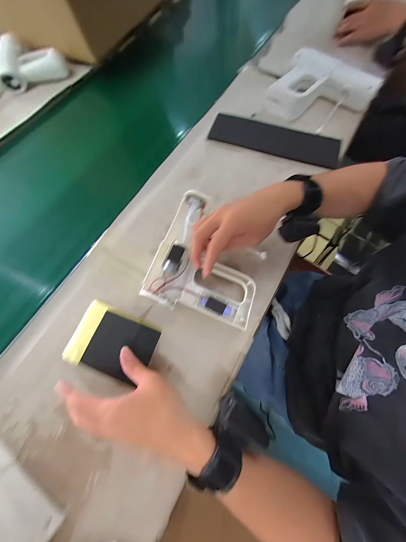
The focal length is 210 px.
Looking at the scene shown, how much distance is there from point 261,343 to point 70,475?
358mm

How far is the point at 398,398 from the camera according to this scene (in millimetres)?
270

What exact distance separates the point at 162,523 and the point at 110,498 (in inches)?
3.07

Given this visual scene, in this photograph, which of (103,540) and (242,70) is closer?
(103,540)

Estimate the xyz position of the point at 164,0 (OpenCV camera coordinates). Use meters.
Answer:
(-0.114, -0.791, 0.605)

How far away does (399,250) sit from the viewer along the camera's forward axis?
1.060ft

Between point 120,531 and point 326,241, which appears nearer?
point 120,531

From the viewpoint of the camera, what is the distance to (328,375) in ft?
1.21

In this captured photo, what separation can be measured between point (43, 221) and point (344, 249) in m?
1.48

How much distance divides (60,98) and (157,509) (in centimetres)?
96.6

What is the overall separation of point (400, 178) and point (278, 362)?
0.36 m

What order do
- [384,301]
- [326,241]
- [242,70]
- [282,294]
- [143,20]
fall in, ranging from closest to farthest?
[384,301] < [282,294] < [242,70] < [143,20] < [326,241]

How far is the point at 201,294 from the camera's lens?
34.4cm

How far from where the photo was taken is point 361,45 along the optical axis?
0.58m

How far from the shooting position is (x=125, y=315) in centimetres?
34.8

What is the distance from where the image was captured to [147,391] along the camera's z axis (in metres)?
0.25

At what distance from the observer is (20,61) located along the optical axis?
22.84 inches

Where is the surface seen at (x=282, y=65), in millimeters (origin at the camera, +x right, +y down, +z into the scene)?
(258, -666, 670)

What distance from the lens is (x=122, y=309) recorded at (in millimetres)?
358

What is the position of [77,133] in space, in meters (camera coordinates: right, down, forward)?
(-0.431, -0.471, 0.704)

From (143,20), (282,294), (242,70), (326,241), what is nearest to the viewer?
(282,294)

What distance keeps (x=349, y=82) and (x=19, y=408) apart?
35.52 inches

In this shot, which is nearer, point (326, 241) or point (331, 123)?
point (331, 123)
